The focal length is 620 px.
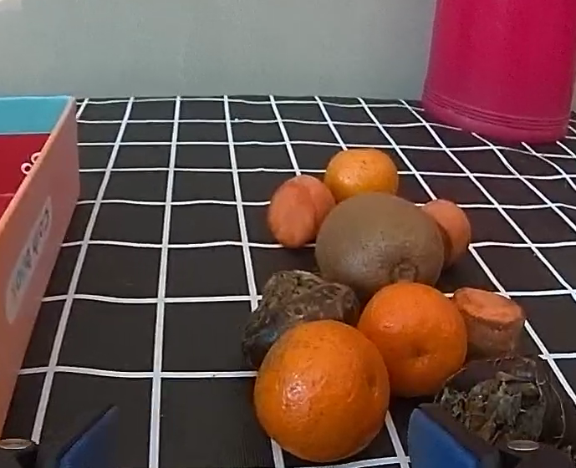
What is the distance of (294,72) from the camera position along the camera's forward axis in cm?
56.2

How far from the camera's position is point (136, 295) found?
10.24 inches

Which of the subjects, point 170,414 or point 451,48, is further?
point 451,48

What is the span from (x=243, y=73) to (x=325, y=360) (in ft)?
1.41

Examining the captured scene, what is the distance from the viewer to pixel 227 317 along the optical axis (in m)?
0.25

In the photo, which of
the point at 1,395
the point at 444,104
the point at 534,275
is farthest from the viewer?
the point at 444,104

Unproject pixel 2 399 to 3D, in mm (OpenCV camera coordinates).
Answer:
(-93, 54, 184)

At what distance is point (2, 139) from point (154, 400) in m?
0.19

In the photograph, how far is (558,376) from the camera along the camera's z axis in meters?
0.23

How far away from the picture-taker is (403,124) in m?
0.49

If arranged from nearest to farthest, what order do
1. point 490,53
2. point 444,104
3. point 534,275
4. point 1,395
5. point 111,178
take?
point 1,395 < point 534,275 < point 111,178 < point 490,53 < point 444,104

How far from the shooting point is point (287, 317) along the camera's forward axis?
0.21 metres

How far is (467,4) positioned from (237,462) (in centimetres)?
41.3

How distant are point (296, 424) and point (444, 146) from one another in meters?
0.33

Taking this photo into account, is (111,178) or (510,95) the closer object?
(111,178)

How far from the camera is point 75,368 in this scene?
0.705 feet

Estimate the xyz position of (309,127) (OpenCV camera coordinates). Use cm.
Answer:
(1.7, -8.1, 46.9)

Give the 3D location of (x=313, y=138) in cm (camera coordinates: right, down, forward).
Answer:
(1.9, -6.9, 44.6)

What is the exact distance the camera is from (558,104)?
483 millimetres

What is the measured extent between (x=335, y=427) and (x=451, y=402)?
0.04 metres

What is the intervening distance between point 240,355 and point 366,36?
40.6 cm

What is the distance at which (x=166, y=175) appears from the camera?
1.227 ft

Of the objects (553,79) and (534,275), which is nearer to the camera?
(534,275)
